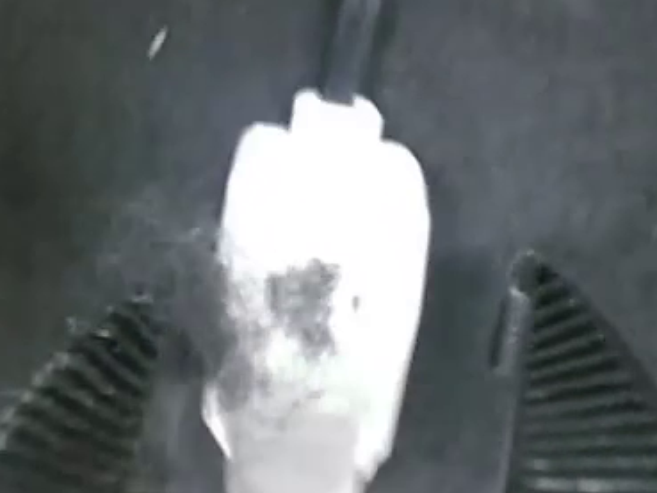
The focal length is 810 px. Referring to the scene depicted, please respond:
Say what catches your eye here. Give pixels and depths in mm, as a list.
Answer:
- white plug [319, 239]: 123 mm

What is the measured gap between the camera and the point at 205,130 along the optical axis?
121 mm

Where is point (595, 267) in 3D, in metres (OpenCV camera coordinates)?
(0.043, 0.003, 0.135)

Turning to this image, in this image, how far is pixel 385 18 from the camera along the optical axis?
0.110 m

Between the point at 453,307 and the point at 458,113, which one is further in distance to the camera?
the point at 453,307

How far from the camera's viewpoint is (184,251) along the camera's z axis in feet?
0.435

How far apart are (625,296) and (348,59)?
6.3 centimetres

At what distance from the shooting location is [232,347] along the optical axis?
0.125m

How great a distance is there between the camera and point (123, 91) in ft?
0.383

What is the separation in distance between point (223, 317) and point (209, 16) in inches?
1.79

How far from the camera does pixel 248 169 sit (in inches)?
4.77

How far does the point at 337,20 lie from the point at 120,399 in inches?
2.29

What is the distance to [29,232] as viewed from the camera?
131 mm

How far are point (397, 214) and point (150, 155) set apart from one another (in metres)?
0.039

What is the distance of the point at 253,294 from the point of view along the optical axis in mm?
124

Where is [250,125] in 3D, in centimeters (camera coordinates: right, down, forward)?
(-1.2, -1.8, 12.0)
